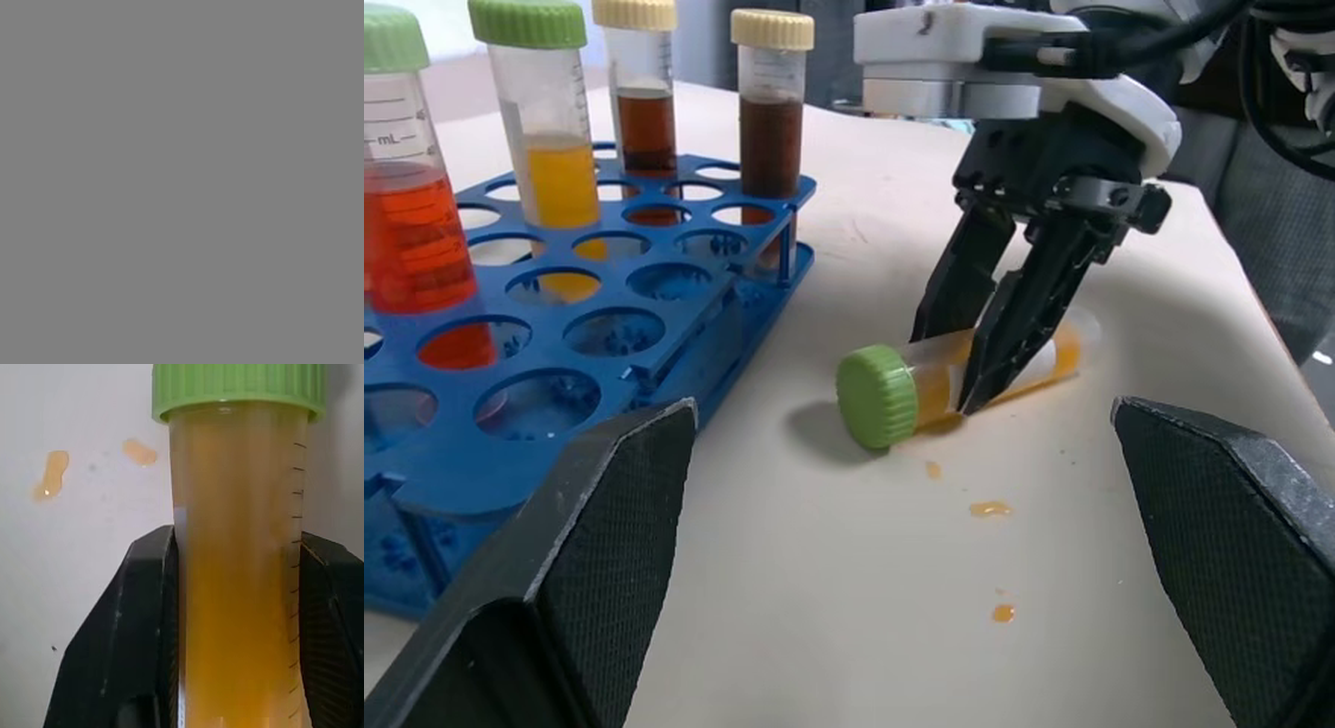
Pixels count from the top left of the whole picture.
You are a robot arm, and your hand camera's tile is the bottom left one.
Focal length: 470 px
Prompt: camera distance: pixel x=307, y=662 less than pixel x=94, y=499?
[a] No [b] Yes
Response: b

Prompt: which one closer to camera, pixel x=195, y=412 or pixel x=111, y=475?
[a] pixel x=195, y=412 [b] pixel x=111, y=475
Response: a

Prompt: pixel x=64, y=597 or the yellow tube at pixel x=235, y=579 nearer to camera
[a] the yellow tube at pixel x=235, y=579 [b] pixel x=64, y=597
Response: a

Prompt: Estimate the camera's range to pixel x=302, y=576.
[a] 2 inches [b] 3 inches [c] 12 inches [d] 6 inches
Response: b

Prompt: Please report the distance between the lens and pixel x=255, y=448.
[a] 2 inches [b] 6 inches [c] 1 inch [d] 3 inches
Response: d

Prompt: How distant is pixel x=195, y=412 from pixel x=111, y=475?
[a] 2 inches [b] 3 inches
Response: a

